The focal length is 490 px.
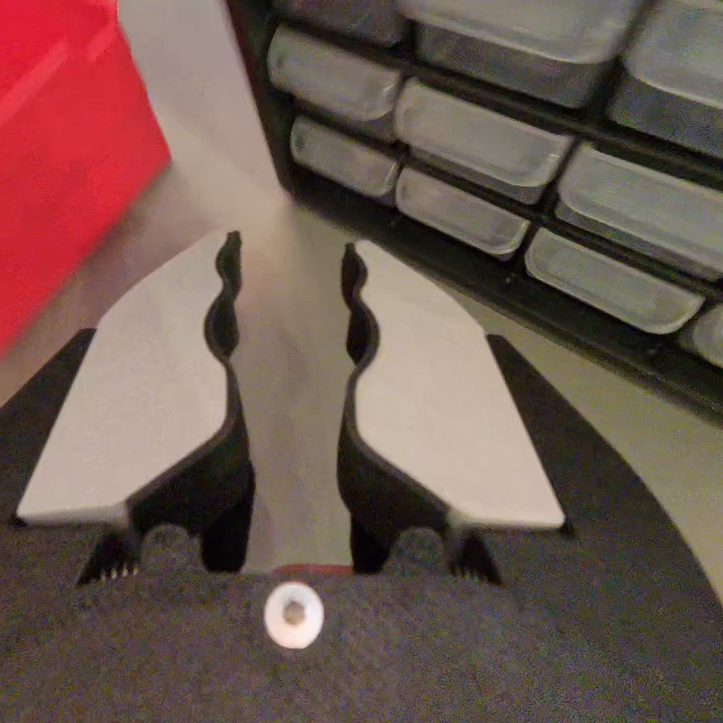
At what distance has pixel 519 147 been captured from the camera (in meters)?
0.153

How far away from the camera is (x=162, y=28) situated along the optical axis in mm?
323

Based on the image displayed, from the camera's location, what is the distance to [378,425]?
0.078 m

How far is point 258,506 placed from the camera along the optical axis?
0.225 metres

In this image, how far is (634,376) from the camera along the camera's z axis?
0.233 m

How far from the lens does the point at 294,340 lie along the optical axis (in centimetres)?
24.7

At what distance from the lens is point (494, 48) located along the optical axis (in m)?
0.136

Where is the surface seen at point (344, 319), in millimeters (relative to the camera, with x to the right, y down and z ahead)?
(-10, -23, 248)

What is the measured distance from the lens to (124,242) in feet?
0.884

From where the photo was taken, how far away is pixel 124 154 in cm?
24.2
